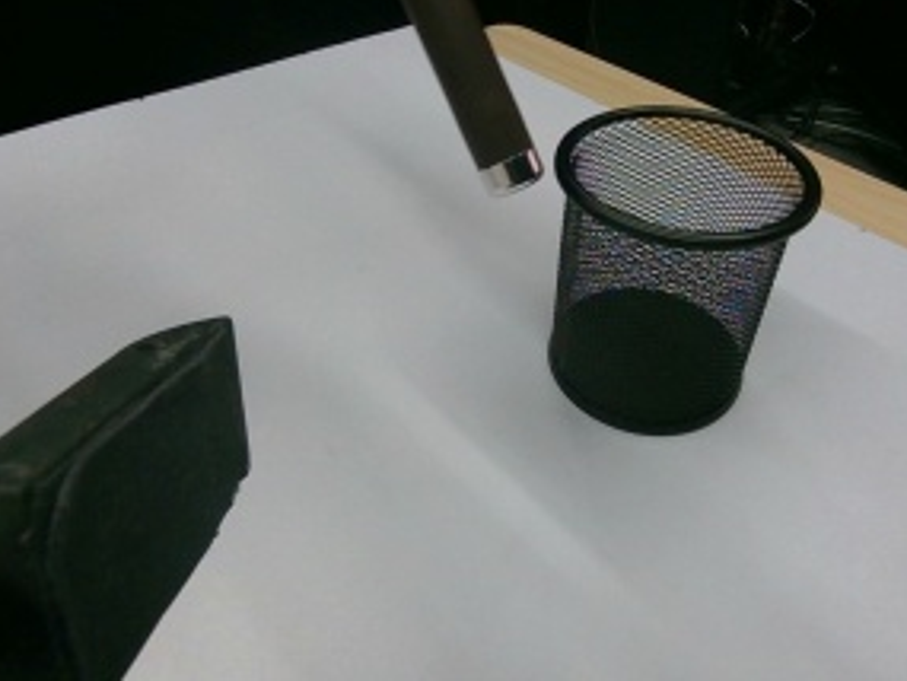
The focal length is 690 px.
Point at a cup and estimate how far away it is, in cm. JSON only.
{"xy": [679, 275], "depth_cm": 21.9}
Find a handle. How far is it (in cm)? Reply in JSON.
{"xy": [459, 52], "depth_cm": 19.5}
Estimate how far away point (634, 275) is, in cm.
22.3
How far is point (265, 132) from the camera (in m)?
0.442
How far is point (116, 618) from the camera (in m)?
0.061
